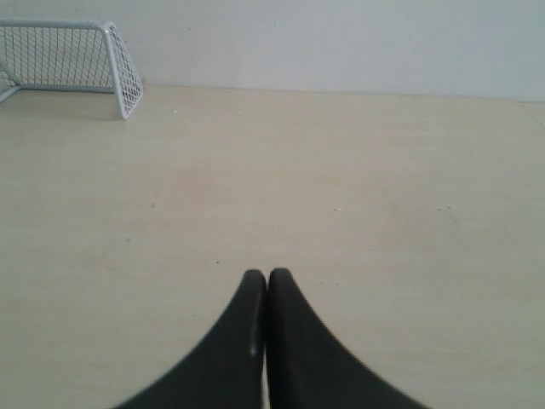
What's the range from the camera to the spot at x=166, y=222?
about 0.405 m
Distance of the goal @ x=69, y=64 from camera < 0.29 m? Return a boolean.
false
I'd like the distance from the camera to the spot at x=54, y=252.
about 0.370 m
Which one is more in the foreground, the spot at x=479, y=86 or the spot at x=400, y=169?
the spot at x=400, y=169
